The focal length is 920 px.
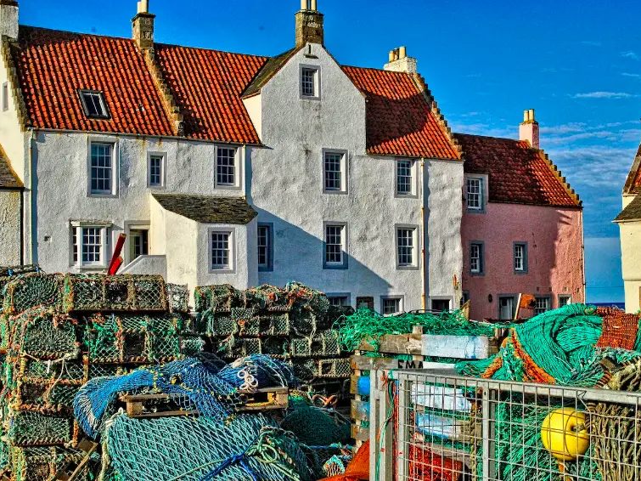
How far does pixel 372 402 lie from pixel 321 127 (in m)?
24.9

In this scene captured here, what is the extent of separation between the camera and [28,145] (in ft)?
84.4

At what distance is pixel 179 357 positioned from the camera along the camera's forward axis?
445 inches

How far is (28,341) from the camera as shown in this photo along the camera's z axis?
11.1 m

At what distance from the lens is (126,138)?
89.4 ft

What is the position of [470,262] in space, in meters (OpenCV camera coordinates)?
(5.79, 0.83, 35.59)

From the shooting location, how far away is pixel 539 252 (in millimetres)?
37863

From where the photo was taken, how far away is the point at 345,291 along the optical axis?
102 ft

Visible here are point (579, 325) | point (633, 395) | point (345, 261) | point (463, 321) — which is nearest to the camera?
point (633, 395)

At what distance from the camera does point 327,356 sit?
15984mm

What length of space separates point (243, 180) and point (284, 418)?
60.0 ft

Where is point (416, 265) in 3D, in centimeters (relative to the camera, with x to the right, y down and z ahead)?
(339, 89, 3262)

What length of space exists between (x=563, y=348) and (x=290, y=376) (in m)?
4.55

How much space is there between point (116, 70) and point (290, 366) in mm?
18847

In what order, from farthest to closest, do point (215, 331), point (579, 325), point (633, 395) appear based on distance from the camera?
point (215, 331) > point (579, 325) > point (633, 395)

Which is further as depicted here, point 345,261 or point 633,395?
point 345,261

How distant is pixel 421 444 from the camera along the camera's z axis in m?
7.08

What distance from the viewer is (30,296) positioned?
12740 millimetres

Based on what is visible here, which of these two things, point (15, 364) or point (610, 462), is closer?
point (610, 462)

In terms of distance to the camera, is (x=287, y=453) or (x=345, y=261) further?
(x=345, y=261)

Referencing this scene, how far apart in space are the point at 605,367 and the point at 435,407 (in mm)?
2299

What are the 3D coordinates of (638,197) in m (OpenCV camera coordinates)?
(13.31, -1.79, 38.58)

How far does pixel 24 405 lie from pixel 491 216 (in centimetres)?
2737
